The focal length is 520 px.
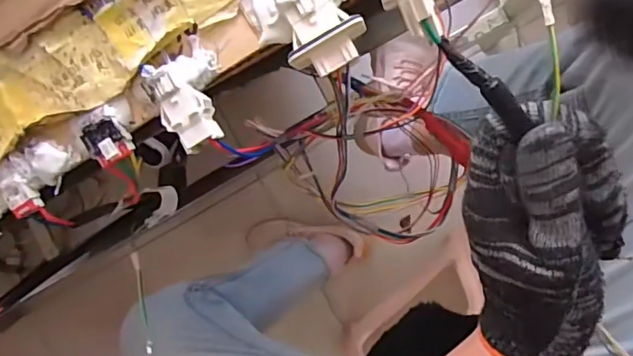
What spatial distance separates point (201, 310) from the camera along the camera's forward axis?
0.671 meters

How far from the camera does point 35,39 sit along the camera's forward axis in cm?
29.7

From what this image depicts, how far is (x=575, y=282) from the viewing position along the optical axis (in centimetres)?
22.3

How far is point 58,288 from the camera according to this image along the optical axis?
47.01 inches

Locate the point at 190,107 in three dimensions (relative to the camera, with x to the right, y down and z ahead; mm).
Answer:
(-65, -37, 274)

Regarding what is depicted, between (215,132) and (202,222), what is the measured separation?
2.855 ft

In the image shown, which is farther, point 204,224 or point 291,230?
point 204,224

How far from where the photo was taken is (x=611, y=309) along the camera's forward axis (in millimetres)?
409

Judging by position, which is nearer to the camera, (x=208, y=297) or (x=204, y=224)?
(x=208, y=297)

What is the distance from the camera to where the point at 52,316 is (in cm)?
119.4

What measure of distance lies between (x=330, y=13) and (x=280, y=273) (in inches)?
24.61

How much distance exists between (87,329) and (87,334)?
11mm

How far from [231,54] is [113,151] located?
3.33 inches

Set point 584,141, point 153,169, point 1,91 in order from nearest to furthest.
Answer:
point 584,141
point 1,91
point 153,169

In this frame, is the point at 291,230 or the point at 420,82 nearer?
the point at 420,82

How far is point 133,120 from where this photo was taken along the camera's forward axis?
11.72 inches

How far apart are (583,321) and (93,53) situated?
0.945 feet

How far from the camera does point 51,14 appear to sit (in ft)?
0.963

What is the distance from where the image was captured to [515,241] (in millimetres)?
232

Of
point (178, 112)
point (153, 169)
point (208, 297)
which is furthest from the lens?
point (208, 297)

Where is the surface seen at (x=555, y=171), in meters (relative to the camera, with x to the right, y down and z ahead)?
(0.099, -0.003, 0.210)

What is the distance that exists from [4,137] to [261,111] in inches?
23.80

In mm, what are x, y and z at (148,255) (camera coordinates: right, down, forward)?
(-372, 171, 1175)
